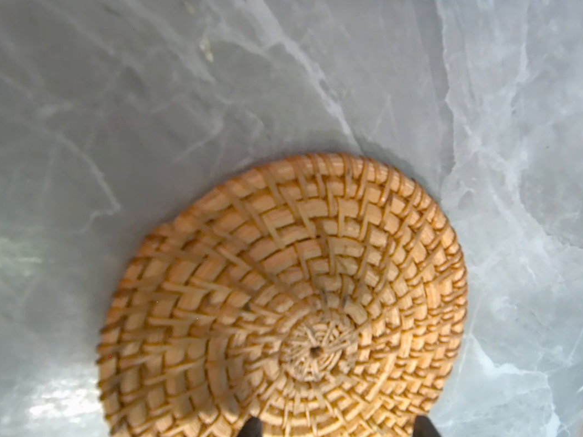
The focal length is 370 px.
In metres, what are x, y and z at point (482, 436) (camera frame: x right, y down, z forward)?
(0.084, 0.090, 0.151)

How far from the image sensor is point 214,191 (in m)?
0.091

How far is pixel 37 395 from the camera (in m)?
0.095

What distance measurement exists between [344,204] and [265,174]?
0.86 inches

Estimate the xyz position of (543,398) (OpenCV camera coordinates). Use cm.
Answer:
(11.8, 7.9, 15.7)

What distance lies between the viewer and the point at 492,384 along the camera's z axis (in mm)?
143

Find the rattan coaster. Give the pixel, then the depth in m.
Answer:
[280,303], 0.099 m

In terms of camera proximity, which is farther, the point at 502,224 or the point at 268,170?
the point at 502,224

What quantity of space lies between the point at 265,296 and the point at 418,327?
2.05 inches

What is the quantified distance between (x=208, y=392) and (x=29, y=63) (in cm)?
7.9

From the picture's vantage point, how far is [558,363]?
15.3 cm

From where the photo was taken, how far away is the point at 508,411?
0.497ft

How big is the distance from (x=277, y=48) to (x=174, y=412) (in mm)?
89

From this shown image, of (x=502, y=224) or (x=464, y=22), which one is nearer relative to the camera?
(x=464, y=22)

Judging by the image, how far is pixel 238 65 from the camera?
86 mm

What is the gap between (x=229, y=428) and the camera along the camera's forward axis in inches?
4.11

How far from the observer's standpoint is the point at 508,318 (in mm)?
135
